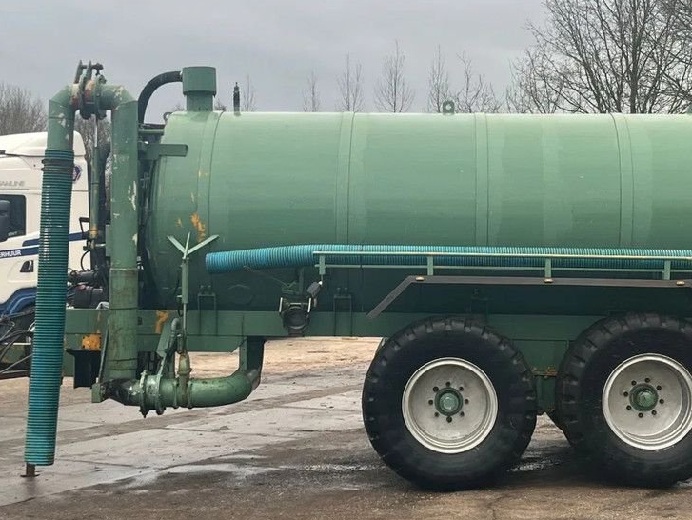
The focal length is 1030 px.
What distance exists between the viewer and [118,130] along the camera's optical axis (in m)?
8.37

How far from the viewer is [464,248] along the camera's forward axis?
8.15 meters

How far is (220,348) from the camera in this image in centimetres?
850

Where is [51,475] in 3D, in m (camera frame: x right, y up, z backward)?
(-2.57, -1.89, -9.02)

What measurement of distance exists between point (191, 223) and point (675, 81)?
2706cm

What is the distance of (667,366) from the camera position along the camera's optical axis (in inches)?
317

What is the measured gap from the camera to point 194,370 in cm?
1531

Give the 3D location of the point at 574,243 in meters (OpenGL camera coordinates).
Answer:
(1.82, 0.13, -8.19)

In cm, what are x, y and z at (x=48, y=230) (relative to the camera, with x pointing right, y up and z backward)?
(-242, 24, -840)

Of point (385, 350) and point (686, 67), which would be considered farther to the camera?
point (686, 67)

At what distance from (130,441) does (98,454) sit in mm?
787

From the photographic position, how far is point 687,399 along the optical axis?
805 cm

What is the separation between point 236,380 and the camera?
8341 mm

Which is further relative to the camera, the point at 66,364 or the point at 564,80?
the point at 564,80

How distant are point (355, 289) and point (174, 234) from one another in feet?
5.04

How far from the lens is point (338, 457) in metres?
9.82

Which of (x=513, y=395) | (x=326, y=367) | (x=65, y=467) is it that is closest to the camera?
(x=513, y=395)

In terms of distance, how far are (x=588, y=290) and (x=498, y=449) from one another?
149 centimetres

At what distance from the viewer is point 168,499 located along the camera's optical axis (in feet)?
26.1

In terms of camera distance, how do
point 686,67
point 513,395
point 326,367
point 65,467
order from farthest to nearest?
point 686,67 > point 326,367 > point 65,467 > point 513,395

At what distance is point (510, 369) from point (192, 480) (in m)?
2.89

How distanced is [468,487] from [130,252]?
3253 mm

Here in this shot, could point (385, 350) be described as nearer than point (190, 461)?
Yes
